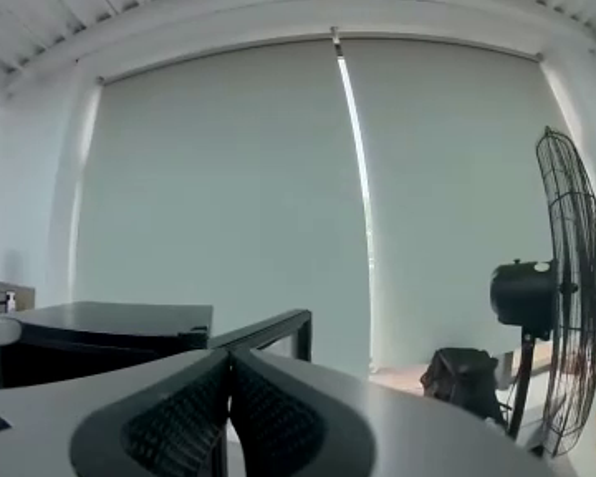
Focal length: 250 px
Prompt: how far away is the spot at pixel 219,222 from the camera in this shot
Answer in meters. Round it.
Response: 1.2

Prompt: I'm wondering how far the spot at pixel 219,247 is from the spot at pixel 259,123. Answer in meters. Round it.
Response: 0.7

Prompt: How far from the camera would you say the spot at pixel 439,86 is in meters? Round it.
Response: 1.4

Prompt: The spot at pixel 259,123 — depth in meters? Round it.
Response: 1.3

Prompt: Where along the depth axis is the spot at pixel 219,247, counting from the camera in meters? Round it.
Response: 1.2

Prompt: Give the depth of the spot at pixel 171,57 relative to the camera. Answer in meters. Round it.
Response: 1.3

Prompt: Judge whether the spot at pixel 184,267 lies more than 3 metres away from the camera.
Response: No

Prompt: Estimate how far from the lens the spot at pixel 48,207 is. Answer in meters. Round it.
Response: 1.0

